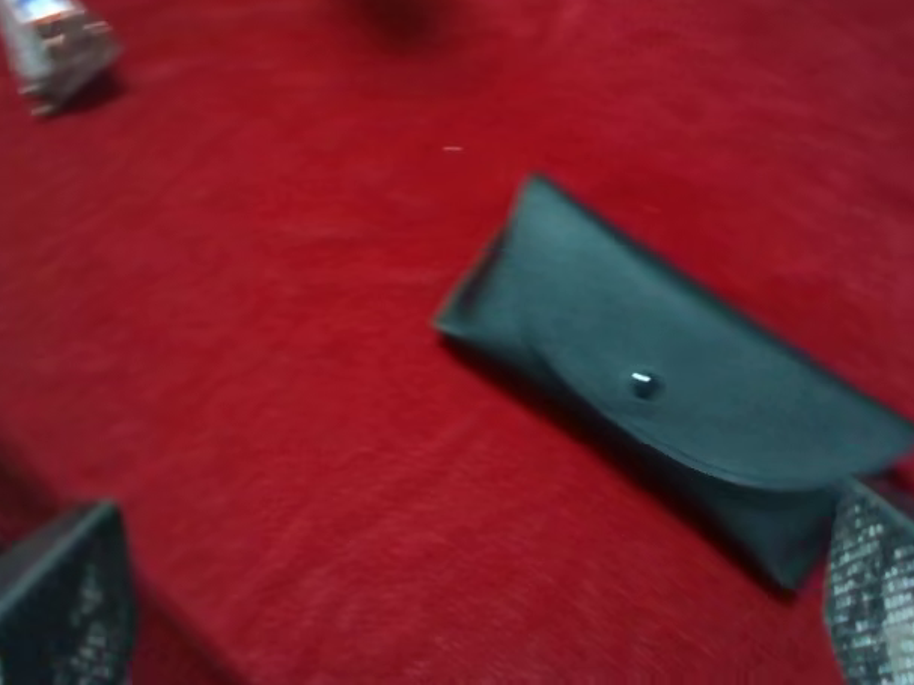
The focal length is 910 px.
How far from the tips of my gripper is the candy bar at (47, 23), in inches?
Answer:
13.9in
